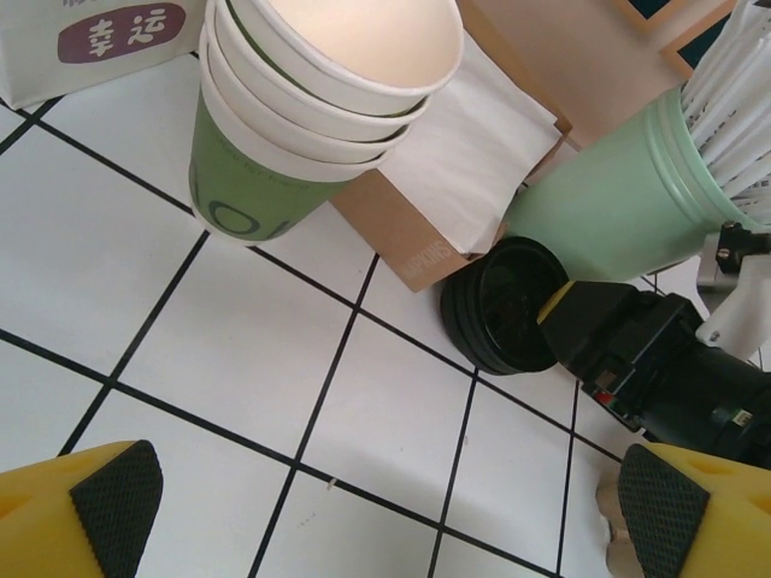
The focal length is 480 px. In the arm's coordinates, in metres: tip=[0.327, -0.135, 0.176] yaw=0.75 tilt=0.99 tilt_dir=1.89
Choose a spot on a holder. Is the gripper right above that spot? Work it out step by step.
Holder: at (602, 205)
Going straight down, the gripper lands at: (199, 480)
Offset right in the picture ≈ 0.212 m
Offset up in the picture ≈ 0.170 m
Picture right, in the arm's axes = (cos(yaw), sin(yaw)) = (cos(0.75), sin(0.75)) = (0.732, 0.682)
Picture up, in the arm's axes = (-sin(yaw), cos(yaw)) = (-0.682, 0.732)
Move = offset right × picture right + offset up × picture up = 0.212 × (0.732, 0.682) + 0.170 × (-0.682, 0.732) = (0.039, 0.269) m
Target = tip + move = (0.327, -0.135) + (0.039, 0.269) = (0.366, 0.134) m
Length of the move = √(0.039² + 0.269²) = 0.272 m
Lined up (within 0.02 m)? 0.272 ≥ 0.02, so no
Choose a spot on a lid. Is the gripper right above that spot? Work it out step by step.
Lid: at (500, 307)
Going straight down, the gripper lands at: (199, 480)
Offset right in the picture ≈ 0.176 m
Offset up in the picture ≈ 0.112 m
Picture right, in the arm's axes = (cos(yaw), sin(yaw)) = (cos(0.75), sin(0.75)) = (0.732, 0.682)
Picture up, in the arm's axes = (-sin(yaw), cos(yaw)) = (-0.682, 0.732)
Move = offset right × picture right + offset up × picture up = 0.176 × (0.732, 0.682) + 0.112 × (-0.682, 0.732) = (0.052, 0.202) m
Target = tip + move = (0.327, -0.135) + (0.052, 0.202) = (0.379, 0.067) m
Length of the move = √(0.052² + 0.202²) = 0.209 m
Lined up (within 0.02 m)? 0.209 ≥ 0.02, so no
